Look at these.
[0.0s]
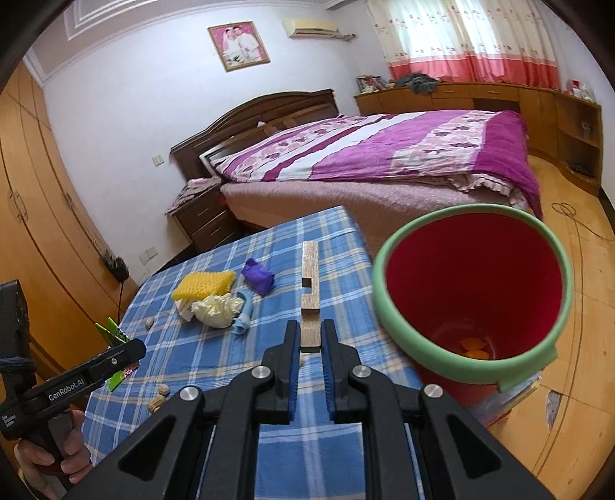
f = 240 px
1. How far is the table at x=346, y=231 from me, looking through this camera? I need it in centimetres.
Approximately 39.8 cm
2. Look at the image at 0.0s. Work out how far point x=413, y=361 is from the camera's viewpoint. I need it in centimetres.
Approximately 18.7 cm
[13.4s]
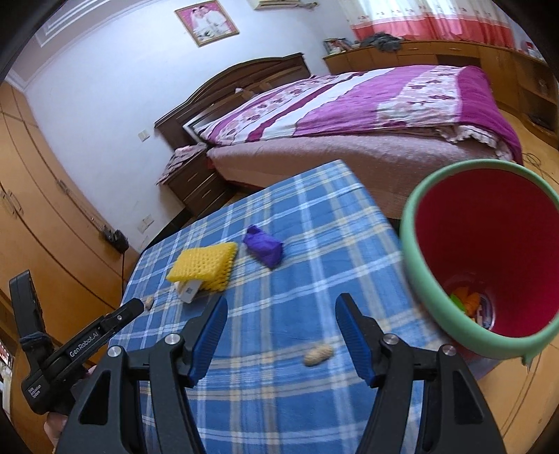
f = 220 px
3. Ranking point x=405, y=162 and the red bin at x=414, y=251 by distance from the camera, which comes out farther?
Point x=405, y=162
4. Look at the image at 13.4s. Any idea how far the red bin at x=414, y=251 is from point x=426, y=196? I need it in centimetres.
Approximately 9.8 cm
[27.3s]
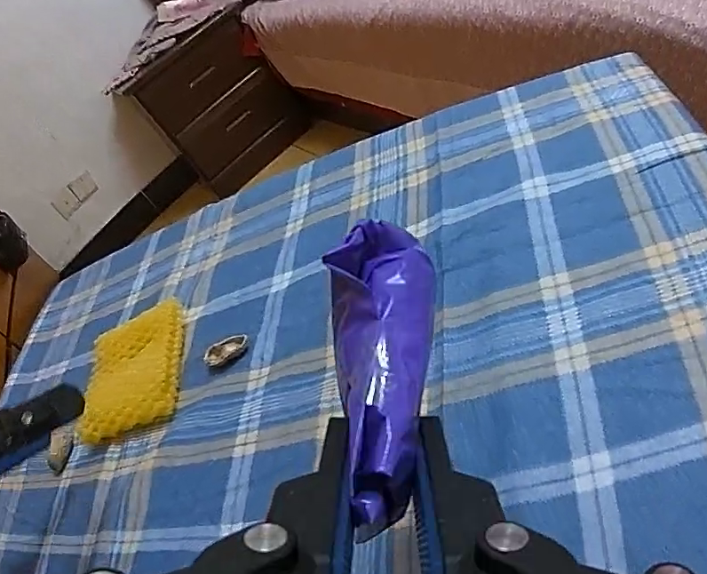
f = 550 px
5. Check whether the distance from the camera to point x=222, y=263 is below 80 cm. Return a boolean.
True
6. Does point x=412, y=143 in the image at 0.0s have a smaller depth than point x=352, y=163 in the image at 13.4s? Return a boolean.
False
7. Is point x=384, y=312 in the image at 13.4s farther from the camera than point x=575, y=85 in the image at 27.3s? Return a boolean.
False
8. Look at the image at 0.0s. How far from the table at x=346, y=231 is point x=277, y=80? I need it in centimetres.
Approximately 261.6 cm
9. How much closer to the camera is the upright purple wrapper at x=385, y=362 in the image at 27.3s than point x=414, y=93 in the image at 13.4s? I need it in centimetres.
48.8 cm
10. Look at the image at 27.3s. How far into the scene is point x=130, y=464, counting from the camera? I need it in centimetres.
Approximately 28.0 cm
